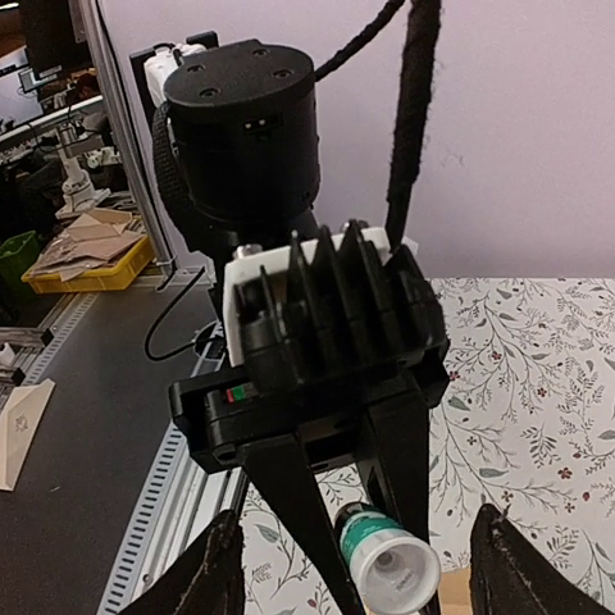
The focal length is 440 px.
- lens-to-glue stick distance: 0.090 m
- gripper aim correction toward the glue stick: Right 0.009 m and down 0.007 m
